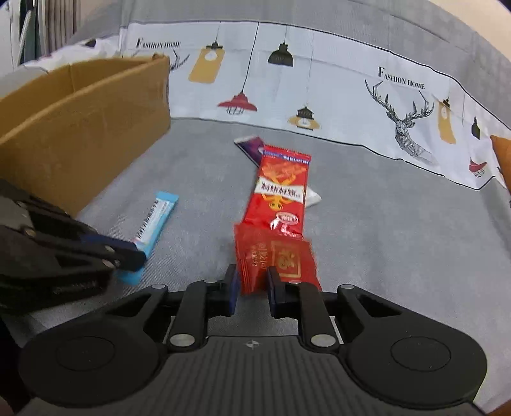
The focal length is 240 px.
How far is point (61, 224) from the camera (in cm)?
13.1
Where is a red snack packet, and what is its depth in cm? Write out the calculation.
Position in the image: (275, 205)
Edges: (256, 183), (304, 197)
Span in the image = sqrt((304 - 256)^2 + (197 - 183)^2) = 50 px
Real span ≈ 5.6 cm
Distance from the camera = focal length * real span / span in the image = 240 * 5.6 / 50 = 26.9 cm
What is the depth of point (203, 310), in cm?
7.5
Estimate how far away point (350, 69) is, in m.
0.439
